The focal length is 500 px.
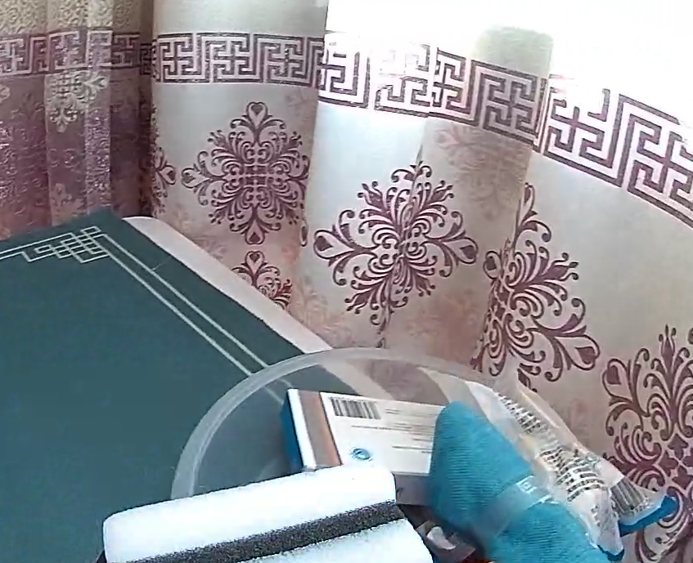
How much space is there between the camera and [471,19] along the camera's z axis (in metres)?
0.312

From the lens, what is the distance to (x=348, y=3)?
0.279m

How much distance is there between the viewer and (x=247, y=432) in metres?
0.234

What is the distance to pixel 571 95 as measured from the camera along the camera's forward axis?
241mm

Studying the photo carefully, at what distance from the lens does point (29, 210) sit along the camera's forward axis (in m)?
0.477

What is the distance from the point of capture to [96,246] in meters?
0.431

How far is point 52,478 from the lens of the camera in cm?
20.5

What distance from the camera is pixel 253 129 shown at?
0.468 meters

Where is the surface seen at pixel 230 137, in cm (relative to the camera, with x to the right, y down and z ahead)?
(-10.4, -14.1, 45.9)

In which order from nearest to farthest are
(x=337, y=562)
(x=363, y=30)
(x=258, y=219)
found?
(x=337, y=562) < (x=363, y=30) < (x=258, y=219)

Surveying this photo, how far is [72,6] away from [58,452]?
437 mm

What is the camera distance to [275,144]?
1.582ft

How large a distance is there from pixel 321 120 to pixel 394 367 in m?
0.162

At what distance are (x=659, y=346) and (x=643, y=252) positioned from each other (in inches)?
1.89

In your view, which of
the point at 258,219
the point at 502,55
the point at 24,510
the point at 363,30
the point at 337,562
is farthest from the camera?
the point at 258,219

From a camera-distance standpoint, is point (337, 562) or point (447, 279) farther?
point (447, 279)

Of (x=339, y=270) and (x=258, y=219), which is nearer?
(x=339, y=270)

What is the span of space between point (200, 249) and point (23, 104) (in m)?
0.262

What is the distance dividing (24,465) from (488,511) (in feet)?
0.738

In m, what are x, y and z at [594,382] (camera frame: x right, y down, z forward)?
(0.146, 0.049, 0.265)

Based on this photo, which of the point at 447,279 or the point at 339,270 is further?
the point at 447,279

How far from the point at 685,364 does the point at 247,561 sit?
216 mm

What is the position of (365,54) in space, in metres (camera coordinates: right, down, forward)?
(0.016, -0.139, 0.284)
